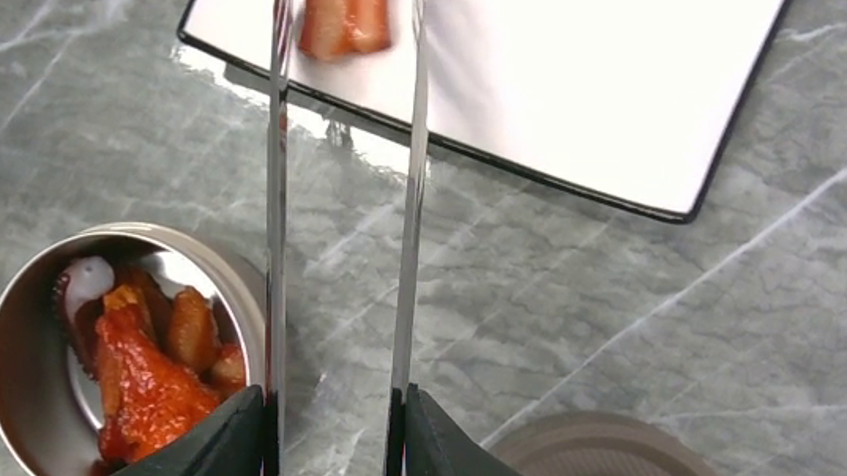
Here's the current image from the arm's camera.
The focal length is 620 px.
Looking down the gripper's axis, the fingertips are behind the white plate seen at x=595, y=62 by 0.145 meters.
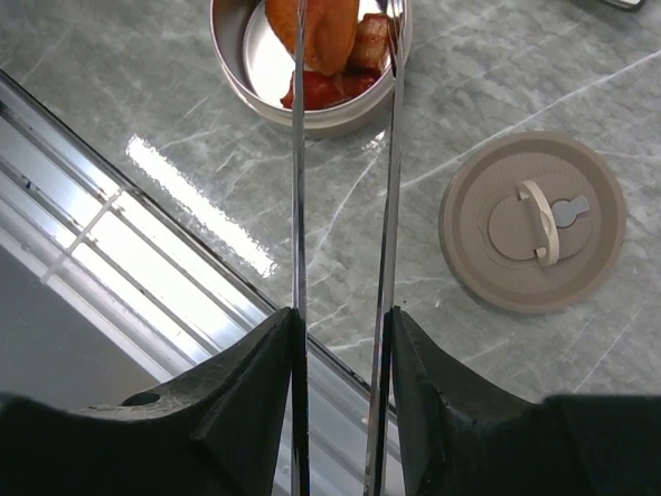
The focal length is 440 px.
Looking down the gripper's axis, the fingertips are behind the lunch box seen at x=230, y=61 by 0.181 meters.
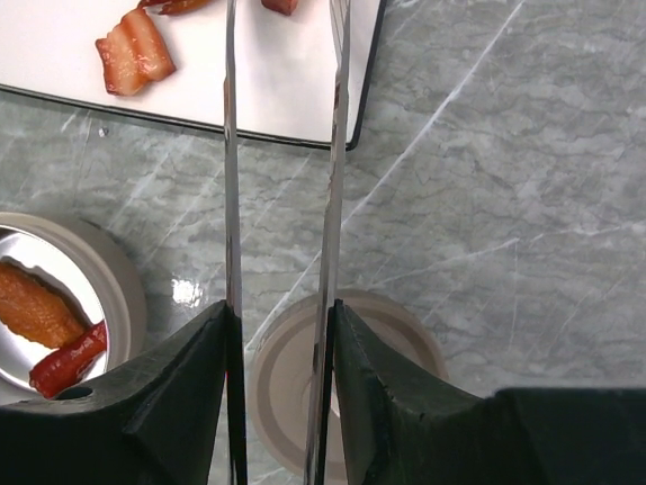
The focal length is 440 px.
Looking down the gripper's axis, the fingertips are behind the white plate seen at x=39, y=47 by 0.144 meters.
